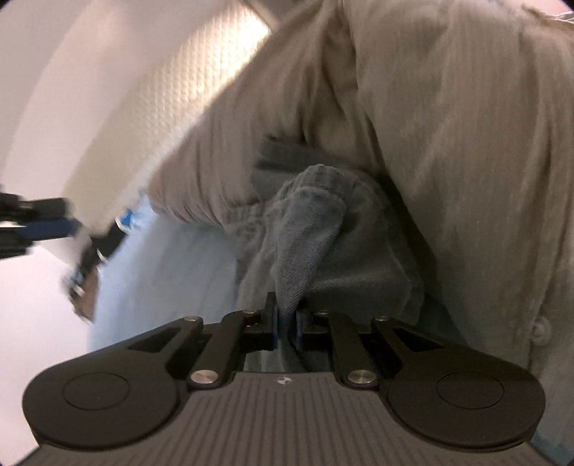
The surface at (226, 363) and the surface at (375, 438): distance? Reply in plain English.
A string stretched from the surface at (226, 363) to the surface at (375, 438) would measure 4.2 cm.

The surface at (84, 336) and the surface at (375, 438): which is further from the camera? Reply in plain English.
Of the surface at (84, 336) and the surface at (375, 438), the one sitting further away is the surface at (84, 336).

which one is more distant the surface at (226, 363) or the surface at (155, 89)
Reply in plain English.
In terms of distance to the camera, between the surface at (226, 363) and the surface at (155, 89) the larger belongs to the surface at (155, 89).

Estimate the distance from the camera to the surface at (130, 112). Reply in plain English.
The z-distance from the camera to the surface at (130, 112) is 116.4 cm.

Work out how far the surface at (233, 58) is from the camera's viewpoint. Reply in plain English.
Measured from the camera, the surface at (233, 58) is 120.4 cm away.

